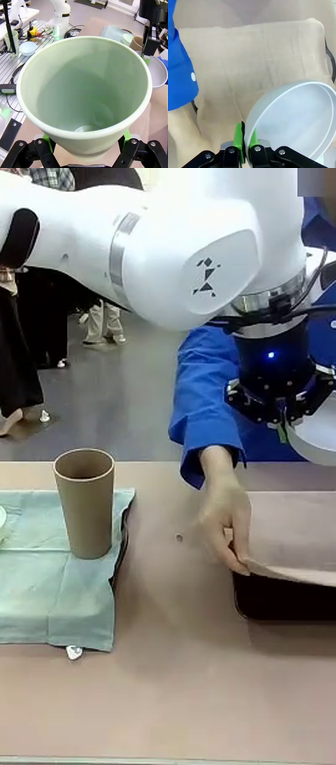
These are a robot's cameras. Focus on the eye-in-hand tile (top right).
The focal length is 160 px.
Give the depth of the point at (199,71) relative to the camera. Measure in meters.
0.356m
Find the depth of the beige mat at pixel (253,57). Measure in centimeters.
39.7cm
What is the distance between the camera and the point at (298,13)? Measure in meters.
0.436m
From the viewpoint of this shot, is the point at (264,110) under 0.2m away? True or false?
true
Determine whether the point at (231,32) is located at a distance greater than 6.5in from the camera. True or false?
true
